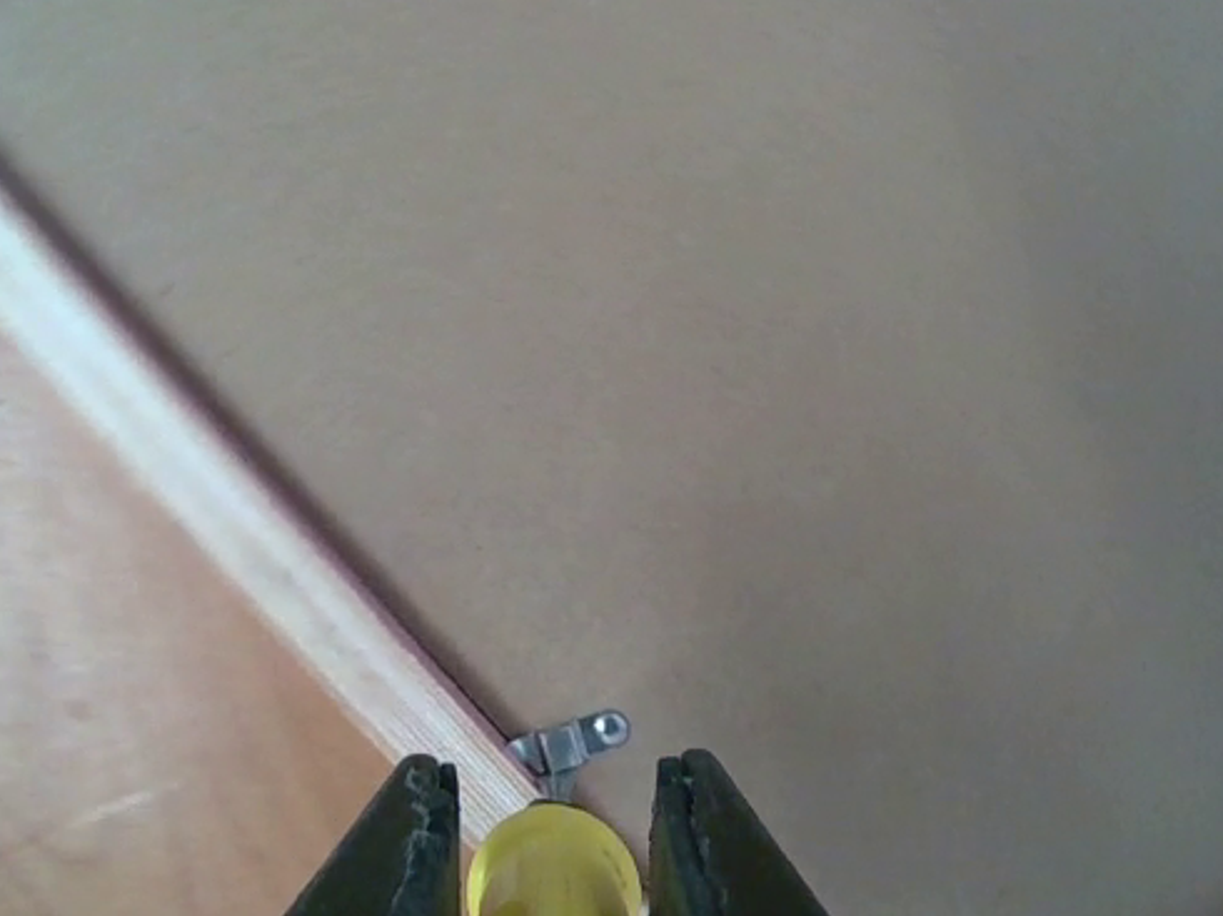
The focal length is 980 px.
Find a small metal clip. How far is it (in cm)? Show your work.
Location: (555, 750)
Edge pixels: (533, 775), (616, 711)
Size in pixels = sqrt((616 - 533)^2 + (775 - 711)^2) = 105 px
Physical size ≈ 2.0 cm
Distance from the camera = focal length * physical size / size in pixels = 980 * 2.0 / 105 = 18.7 cm
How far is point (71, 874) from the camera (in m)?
0.181
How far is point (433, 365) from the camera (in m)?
0.187
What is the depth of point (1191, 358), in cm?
18.7
